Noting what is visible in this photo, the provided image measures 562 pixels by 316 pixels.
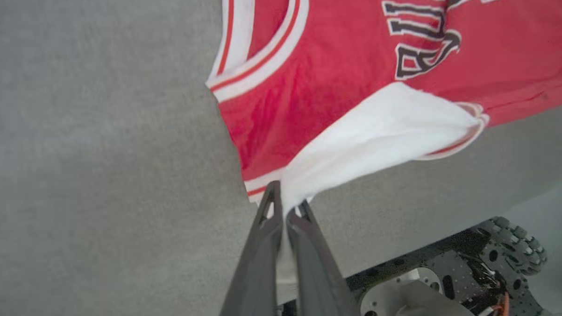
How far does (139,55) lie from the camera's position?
0.160 m

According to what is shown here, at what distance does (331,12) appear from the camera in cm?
16.7

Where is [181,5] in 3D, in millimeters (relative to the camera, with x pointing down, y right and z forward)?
(-111, -72, 161)

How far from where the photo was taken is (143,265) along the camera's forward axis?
0.574 feet

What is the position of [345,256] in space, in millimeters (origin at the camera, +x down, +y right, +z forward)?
(81, 53, 189)

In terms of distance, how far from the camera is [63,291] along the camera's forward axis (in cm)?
17.2

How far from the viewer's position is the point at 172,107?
0.163 m

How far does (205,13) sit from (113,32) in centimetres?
6.8

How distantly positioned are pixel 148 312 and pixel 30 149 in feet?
0.495

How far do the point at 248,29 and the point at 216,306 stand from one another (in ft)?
0.715

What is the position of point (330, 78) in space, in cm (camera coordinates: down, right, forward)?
(-6.2, 3.9, 17.7)

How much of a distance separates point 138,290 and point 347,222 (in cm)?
17.2

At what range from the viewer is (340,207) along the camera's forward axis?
180 mm

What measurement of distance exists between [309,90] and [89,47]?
163 mm

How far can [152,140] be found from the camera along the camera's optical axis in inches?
6.44

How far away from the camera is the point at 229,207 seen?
6.85 inches

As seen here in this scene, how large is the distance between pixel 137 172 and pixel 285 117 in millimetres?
115

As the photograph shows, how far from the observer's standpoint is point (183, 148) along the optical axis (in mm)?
166
